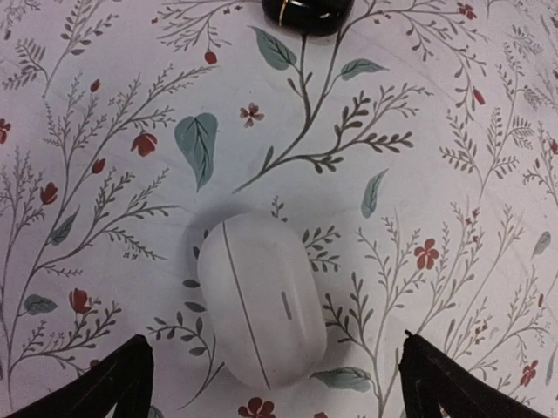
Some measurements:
Need depth of pixel column 382, row 355 from the camera. Use inches.
It's about 4.6in away.

how far away is the white pebble-shaped case @ column 261, row 300 from pixel column 207, row 369
Use inches.
It's about 1.9in.

From where this photo was taken, how far away is the white pebble-shaped case @ column 261, row 300 (inches)?
I'd say 3.7in.

Report the depth value at pixel column 430, row 116. Use inches.
Depth: 5.3in.

